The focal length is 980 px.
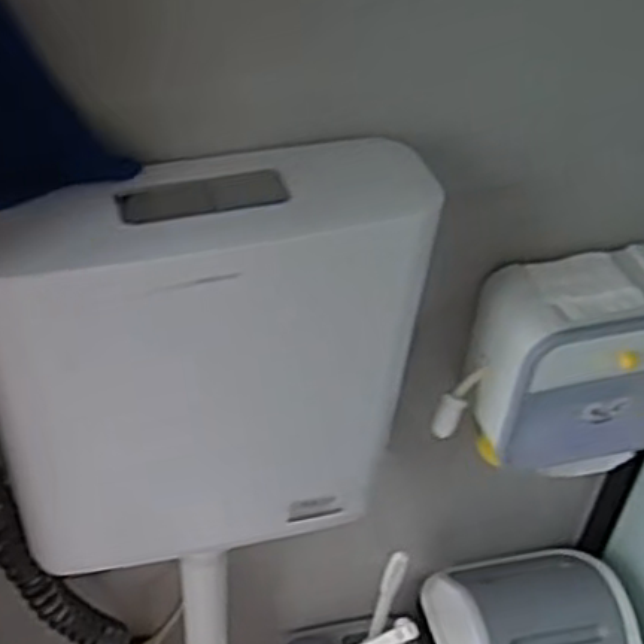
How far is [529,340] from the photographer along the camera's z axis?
0.924 m

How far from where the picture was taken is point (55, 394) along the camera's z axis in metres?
0.760

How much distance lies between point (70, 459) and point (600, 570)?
704mm

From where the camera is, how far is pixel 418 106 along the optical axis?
2.914 ft

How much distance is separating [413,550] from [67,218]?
726 mm

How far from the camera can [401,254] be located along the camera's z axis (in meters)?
0.780

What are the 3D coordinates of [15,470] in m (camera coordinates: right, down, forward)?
(-0.270, 0.131, 0.829)

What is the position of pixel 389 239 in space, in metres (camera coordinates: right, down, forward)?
(0.048, -0.061, 0.769)

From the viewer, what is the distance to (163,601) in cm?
118.1

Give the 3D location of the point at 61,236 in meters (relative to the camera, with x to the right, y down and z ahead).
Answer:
(-0.191, -0.062, 0.704)

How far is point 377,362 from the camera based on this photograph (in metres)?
0.862

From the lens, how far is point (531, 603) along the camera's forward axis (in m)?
1.175

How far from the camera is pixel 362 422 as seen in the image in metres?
0.905

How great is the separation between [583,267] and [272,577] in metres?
0.486

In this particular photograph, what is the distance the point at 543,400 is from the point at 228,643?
19.74 inches

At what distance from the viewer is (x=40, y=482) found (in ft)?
2.740
